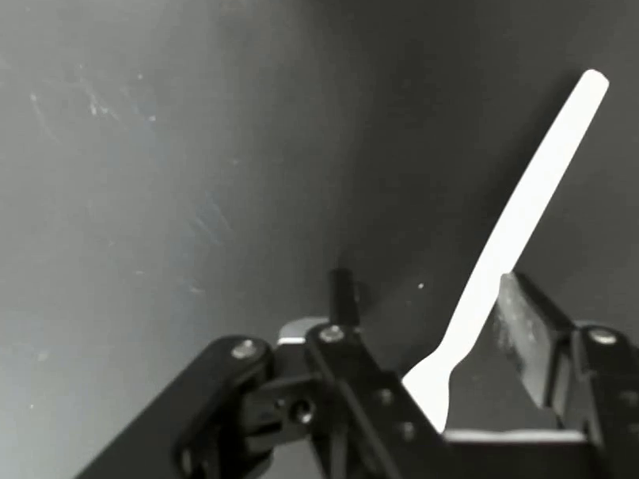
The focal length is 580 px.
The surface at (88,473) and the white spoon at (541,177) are 14 centimetres apart.
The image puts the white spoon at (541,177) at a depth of 17 centimetres.
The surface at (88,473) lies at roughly 9 centimetres from the camera.
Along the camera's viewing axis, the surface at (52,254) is 17 centimetres out.
